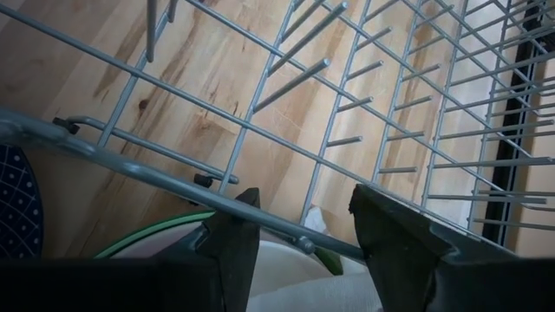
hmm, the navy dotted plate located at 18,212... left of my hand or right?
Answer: left
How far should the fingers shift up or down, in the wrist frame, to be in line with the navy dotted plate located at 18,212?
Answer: 3.1 cm down
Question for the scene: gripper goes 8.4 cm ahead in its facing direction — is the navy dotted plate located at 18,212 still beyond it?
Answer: no
